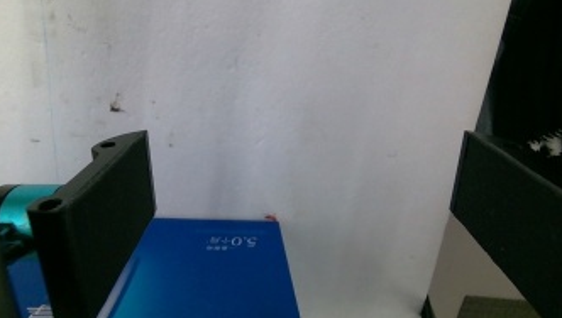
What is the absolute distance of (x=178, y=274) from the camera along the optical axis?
21.9 cm

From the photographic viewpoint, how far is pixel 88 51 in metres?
0.224

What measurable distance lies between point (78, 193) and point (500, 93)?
41.4 centimetres

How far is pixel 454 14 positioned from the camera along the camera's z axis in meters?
0.247

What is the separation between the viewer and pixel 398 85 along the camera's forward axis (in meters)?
0.260

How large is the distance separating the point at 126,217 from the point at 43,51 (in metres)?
0.191

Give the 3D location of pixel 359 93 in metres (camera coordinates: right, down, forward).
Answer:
(0.055, -0.046, 0.258)

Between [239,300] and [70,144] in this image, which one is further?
[70,144]

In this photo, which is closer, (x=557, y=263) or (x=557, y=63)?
(x=557, y=263)

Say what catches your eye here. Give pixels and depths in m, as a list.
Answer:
- blue box (209, 278): 0.219 m

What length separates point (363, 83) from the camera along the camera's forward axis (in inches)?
10.08

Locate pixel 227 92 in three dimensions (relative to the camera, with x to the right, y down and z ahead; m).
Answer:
(-0.036, -0.045, 0.246)

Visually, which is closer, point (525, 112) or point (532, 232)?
point (532, 232)

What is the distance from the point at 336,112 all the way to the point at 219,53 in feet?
0.297

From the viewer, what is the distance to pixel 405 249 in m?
0.315

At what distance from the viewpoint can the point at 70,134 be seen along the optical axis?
24.2 centimetres

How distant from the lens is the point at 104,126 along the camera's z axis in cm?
24.3

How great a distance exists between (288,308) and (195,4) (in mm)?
188
